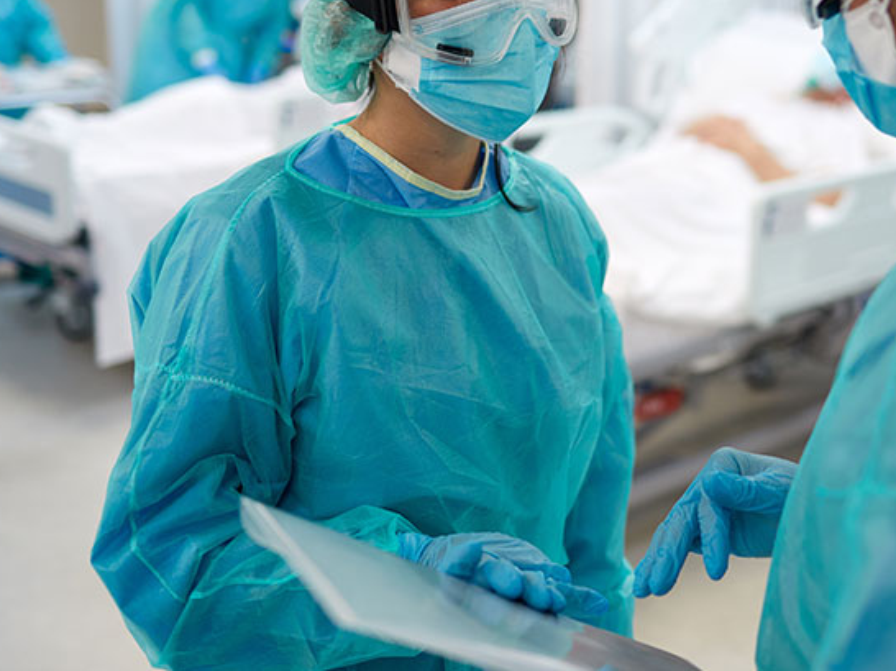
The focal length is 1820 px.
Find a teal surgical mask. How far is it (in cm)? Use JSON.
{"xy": [480, 84], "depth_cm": 154.1}
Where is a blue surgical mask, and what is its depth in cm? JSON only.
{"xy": [883, 68], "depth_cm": 122.2}
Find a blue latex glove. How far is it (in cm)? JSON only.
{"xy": [504, 570], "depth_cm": 131.0}
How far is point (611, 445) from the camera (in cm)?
168.1
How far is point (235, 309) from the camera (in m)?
1.404
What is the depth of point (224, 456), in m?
1.398
